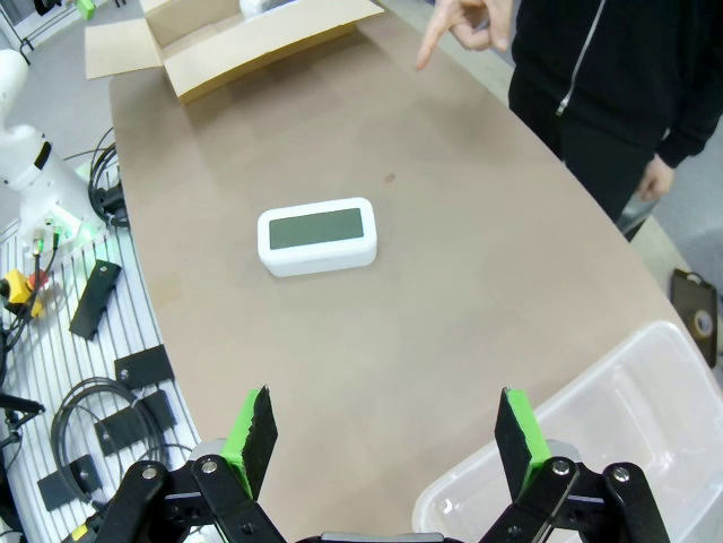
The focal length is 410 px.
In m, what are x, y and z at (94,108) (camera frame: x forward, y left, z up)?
(1.705, 1.333, 0.915)

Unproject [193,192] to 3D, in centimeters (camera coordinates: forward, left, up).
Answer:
(51.8, 21.3, 12.4)

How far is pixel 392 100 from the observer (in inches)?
21.12

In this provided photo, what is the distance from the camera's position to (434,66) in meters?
0.558

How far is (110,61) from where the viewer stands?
0.503 m

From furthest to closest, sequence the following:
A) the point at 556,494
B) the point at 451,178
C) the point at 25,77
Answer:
the point at 25,77, the point at 451,178, the point at 556,494

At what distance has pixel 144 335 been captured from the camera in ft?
1.899

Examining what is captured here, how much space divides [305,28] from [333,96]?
0.360 ft

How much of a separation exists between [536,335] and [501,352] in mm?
41

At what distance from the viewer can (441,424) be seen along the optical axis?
364 millimetres

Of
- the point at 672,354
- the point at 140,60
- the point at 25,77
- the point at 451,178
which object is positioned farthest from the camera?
the point at 25,77

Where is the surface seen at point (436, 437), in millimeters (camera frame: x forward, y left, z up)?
(360, -79, -141)

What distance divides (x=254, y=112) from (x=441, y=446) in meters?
0.507

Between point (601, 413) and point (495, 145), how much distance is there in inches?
13.46

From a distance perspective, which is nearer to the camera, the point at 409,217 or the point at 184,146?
the point at 409,217

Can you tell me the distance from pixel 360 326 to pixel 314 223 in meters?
0.117

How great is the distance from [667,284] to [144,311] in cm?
145.9

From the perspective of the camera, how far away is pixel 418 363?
391mm

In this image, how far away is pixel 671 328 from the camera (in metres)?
0.326

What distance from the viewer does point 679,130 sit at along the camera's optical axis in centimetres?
41.6

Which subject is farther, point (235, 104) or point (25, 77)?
point (25, 77)

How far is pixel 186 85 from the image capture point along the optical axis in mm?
461

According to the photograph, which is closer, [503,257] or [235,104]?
[503,257]
